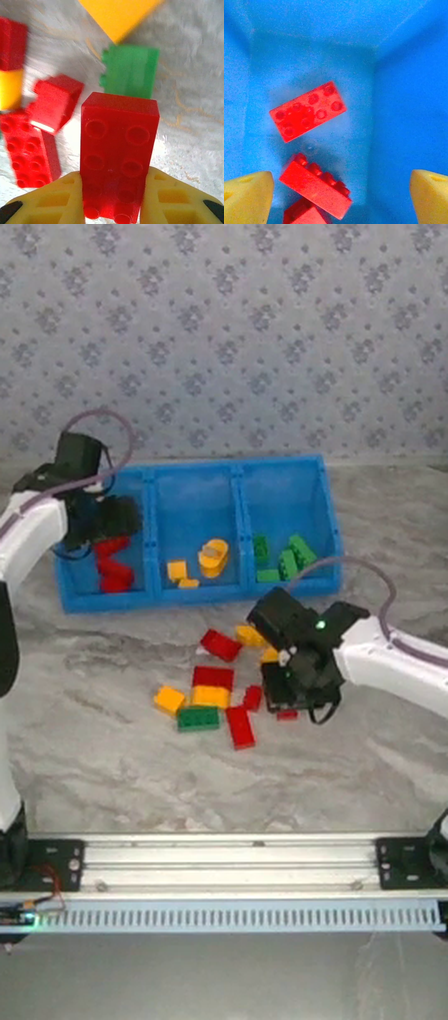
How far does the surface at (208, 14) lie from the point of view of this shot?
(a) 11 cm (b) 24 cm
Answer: a
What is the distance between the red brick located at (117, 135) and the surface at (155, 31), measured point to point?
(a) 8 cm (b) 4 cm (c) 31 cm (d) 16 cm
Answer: a
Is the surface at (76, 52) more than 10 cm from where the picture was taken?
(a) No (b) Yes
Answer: b
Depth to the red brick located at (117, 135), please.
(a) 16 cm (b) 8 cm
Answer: b
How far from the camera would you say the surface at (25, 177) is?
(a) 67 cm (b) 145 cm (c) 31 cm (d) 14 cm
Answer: d
